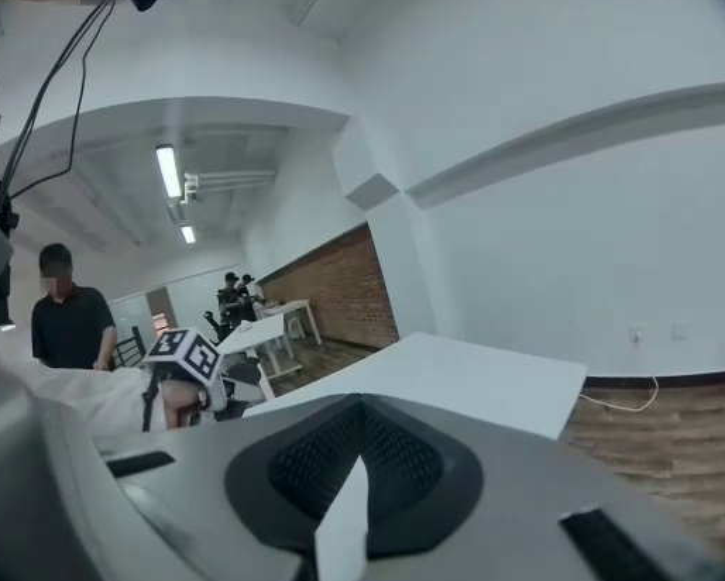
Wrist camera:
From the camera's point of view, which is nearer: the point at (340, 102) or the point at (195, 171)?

The point at (340, 102).

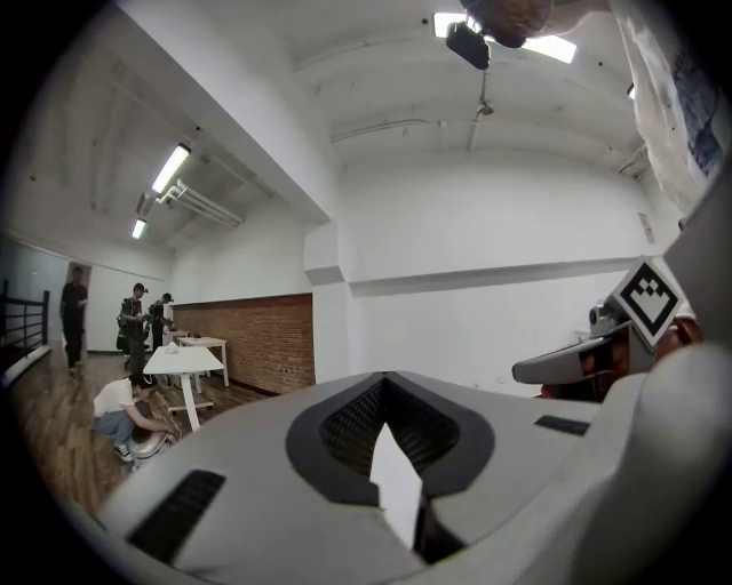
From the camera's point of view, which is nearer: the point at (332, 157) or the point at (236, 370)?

The point at (332, 157).

